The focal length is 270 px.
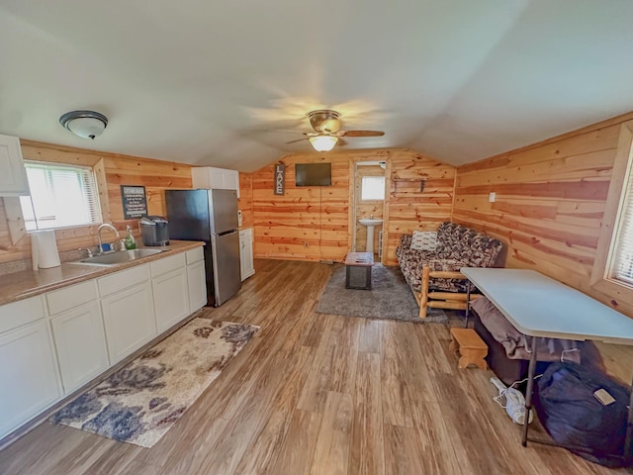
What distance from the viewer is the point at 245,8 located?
4.09 feet

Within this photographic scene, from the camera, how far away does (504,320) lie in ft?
6.70

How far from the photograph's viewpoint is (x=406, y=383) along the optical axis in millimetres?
2088

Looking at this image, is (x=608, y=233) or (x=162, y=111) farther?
(x=162, y=111)

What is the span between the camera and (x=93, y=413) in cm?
181

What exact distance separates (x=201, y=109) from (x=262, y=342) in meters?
2.37

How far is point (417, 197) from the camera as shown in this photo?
5039 mm

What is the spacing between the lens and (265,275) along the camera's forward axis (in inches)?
188

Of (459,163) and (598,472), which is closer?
(598,472)

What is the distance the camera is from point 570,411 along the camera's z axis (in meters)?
1.52

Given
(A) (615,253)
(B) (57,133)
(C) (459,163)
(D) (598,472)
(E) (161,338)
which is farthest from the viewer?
(C) (459,163)

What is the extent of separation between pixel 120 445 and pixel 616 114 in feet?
12.2

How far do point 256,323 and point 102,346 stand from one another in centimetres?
139

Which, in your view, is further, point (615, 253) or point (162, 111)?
point (162, 111)

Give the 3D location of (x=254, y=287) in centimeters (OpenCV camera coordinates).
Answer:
(-97, 78, 416)

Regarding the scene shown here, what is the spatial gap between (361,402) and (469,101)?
8.27 feet

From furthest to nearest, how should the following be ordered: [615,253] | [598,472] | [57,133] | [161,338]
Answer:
1. [161,338]
2. [57,133]
3. [615,253]
4. [598,472]

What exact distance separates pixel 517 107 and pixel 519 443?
7.52 feet

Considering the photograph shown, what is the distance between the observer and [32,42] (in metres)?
1.46

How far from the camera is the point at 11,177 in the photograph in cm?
181

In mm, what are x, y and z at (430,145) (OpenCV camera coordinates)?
(1736, -1391, 4039)

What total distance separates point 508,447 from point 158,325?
9.61ft

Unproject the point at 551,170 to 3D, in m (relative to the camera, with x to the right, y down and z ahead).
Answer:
(2.09, -0.59, 2.37)
